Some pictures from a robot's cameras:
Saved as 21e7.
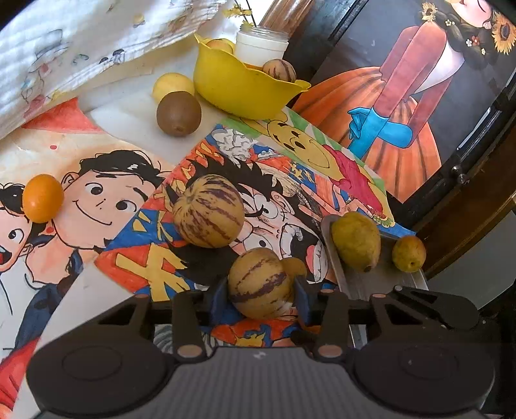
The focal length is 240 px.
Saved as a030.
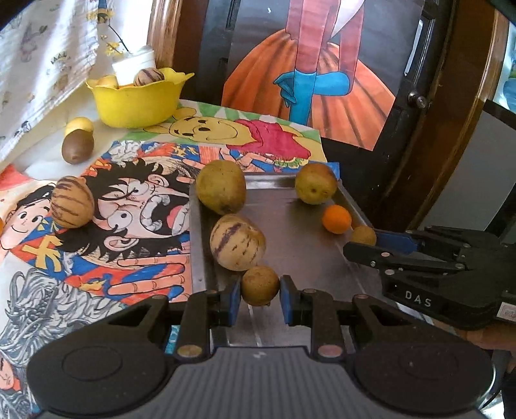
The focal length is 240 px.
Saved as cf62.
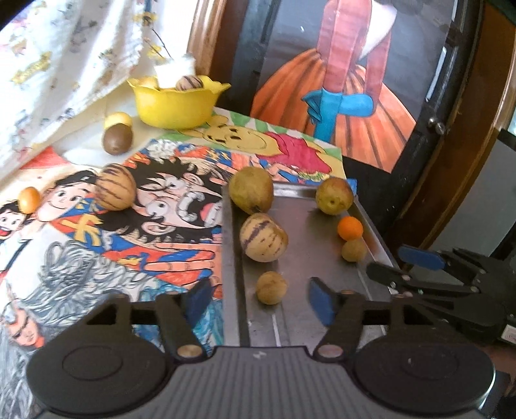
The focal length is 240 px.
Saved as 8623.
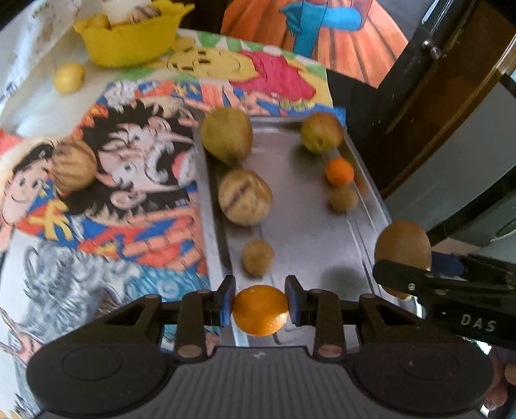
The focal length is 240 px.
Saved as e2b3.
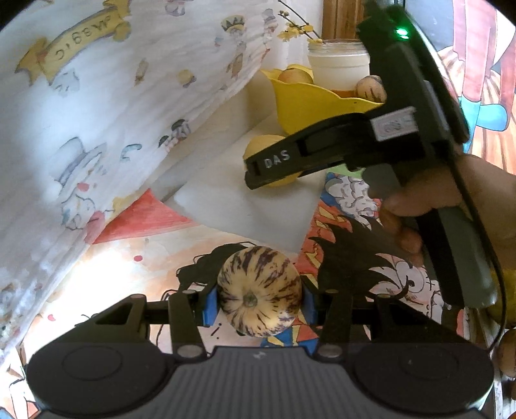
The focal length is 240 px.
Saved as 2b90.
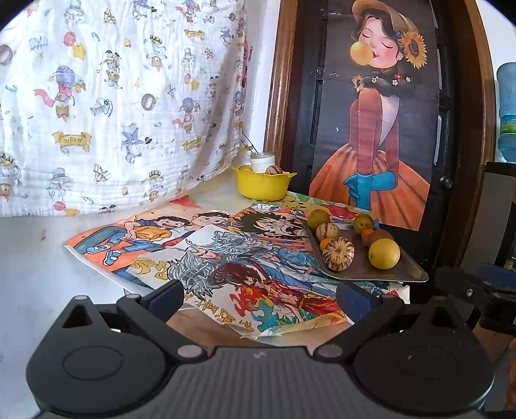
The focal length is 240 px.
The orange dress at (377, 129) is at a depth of 95.5 centimetres.
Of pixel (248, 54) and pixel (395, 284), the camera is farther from pixel (248, 54).
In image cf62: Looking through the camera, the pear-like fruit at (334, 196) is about 29.8 centimetres away.
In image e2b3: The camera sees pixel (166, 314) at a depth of 8.9 centimetres.
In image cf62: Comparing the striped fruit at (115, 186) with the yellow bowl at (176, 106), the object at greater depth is the yellow bowl.
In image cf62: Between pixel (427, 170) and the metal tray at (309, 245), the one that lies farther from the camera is pixel (427, 170).
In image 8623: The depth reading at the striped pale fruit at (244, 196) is 19.1 centimetres.
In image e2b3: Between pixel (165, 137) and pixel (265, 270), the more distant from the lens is pixel (165, 137).
